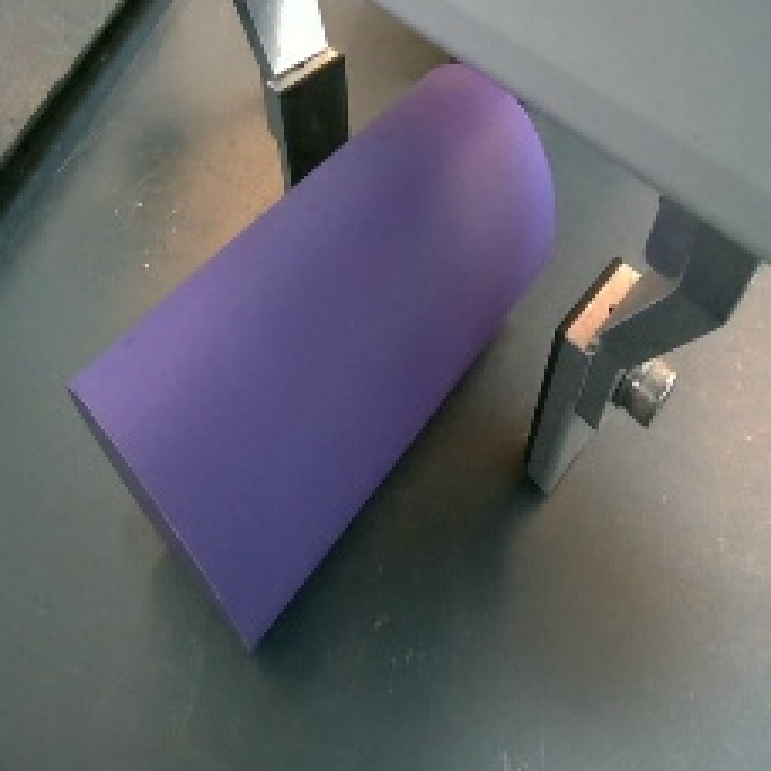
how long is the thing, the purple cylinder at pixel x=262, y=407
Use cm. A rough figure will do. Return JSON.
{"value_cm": 12}
